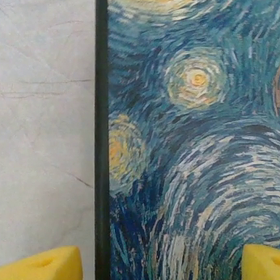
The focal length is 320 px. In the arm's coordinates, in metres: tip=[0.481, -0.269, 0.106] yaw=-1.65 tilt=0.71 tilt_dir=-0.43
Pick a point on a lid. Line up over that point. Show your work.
Lid: at (243, 109)
Going straight down, the gripper lands at: (154, 259)
Error right in the picture ~ 0.028 m
Error up in the picture ~ 0.048 m
Picture right, in the arm's axes = (cos(yaw), sin(yaw)) = (cos(-1.65), sin(-1.65)) = (-0.079, -0.997)
Picture up, in the arm's axes = (-sin(yaw), cos(yaw)) = (0.997, -0.079)
Move = error right * picture right + error up * picture up = 0.028 * (-0.079, -0.997) + 0.048 * (0.997, -0.079) = (0.046, -0.032) m
Goal = tip + move = (0.481, -0.269) + (0.046, -0.032) = (0.527, -0.301) m
Distance to move = sqrt(0.046**2 + (-0.032)**2) = 0.056 m
Lined up already (within 0.02 m)? 0.056 >= 0.02, so no
